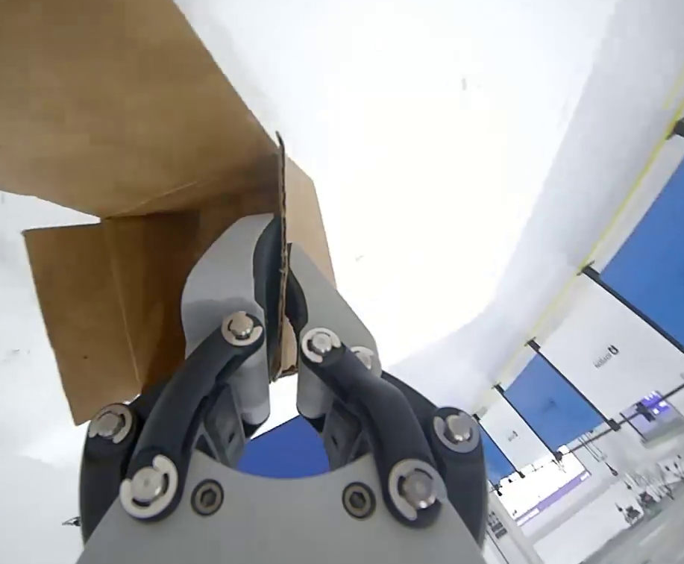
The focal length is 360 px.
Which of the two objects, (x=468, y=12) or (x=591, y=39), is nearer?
(x=468, y=12)

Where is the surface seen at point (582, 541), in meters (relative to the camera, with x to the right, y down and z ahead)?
(3.729, 4.021, 6.093)

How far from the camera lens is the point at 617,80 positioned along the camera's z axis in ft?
5.52

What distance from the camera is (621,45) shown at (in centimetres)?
149.7

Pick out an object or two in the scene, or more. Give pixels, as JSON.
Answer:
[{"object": "brown carton", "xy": [39, 71]}]

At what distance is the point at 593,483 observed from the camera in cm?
620.9

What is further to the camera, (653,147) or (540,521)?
(540,521)

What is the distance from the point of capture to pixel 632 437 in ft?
19.45

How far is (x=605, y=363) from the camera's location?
376.7cm

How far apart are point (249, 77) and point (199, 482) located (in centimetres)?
17.7

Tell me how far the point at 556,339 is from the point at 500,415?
175.0 cm

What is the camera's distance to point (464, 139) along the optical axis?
0.962 feet

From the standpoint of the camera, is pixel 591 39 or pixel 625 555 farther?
pixel 625 555

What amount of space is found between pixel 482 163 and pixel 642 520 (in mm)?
8054

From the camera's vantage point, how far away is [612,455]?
6219mm

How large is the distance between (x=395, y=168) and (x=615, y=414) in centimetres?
471.3

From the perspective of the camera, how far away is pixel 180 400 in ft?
0.24

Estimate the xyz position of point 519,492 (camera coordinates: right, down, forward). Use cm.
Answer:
(270.5, 322.4, 605.5)
